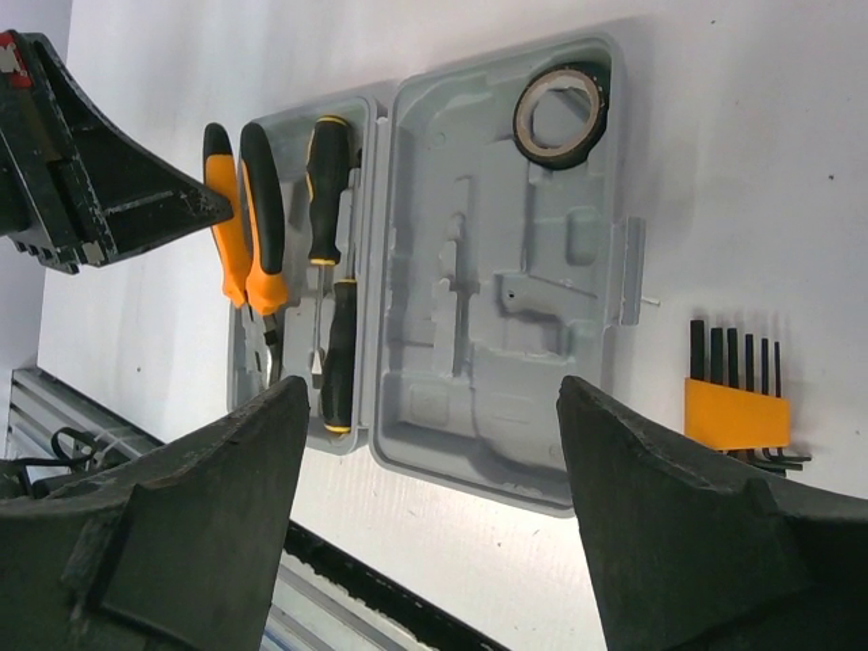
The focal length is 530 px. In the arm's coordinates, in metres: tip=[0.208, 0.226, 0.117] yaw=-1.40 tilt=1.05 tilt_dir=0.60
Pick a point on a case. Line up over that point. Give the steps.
Case: pixel (498, 263)
Spot straight below the gripper: (563, 366)
Offset right in the picture ≈ -0.033 m
Offset up in the picture ≈ 0.046 m
Picture right, in the arm's axes = (cos(yaw), sin(yaw)) = (cos(-1.40), sin(-1.40)) = (0.170, -0.985)
Picture up, in the arm's axes = (-sin(yaw), cos(yaw)) = (0.985, 0.170)
Move = offset right * picture right + offset up * picture up = -0.033 * (0.170, -0.985) + 0.046 * (0.985, 0.170) = (0.040, 0.040) m
New position = tip + move = (0.208, 0.226) + (0.040, 0.040) = (0.248, 0.266) m
Length of the move = sqrt(0.040^2 + 0.040^2) = 0.057 m
Lined up before moving (within 0.02 m)? 0.057 >= 0.02, so no
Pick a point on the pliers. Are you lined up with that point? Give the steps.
Pliers: pixel (254, 285)
Spot straight below the gripper: (563, 366)
Offset right in the picture ≈ -0.179 m
Offset up in the picture ≈ 0.041 m
Picture right, in the arm's axes = (cos(yaw), sin(yaw)) = (cos(-1.40), sin(-1.40)) = (0.170, -0.985)
Picture up, in the arm's axes = (-sin(yaw), cos(yaw)) = (0.985, 0.170)
Move = offset right * picture right + offset up * picture up = -0.179 * (0.170, -0.985) + 0.041 * (0.985, 0.170) = (0.010, 0.183) m
New position = tip + move = (0.208, 0.226) + (0.010, 0.183) = (0.218, 0.409) m
Length of the move = sqrt(0.010^2 + 0.183^2) = 0.183 m
Lined up (within 0.02 m)? 0.183 >= 0.02, so no
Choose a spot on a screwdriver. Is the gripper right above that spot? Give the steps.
Screwdriver: pixel (330, 139)
Spot straight below the gripper: (563, 366)
Offset right in the picture ≈ -0.136 m
Offset up in the picture ≈ 0.124 m
Picture right, in the arm's axes = (cos(yaw), sin(yaw)) = (cos(-1.40), sin(-1.40)) = (0.170, -0.985)
Picture up, in the arm's axes = (-sin(yaw), cos(yaw)) = (0.985, 0.170)
Move = offset right * picture right + offset up * picture up = -0.136 * (0.170, -0.985) + 0.124 * (0.985, 0.170) = (0.099, 0.155) m
New position = tip + move = (0.208, 0.226) + (0.099, 0.155) = (0.307, 0.381) m
Length of the move = sqrt(0.099^2 + 0.155^2) = 0.184 m
Lined up (within 0.02 m)? 0.184 >= 0.02, so no
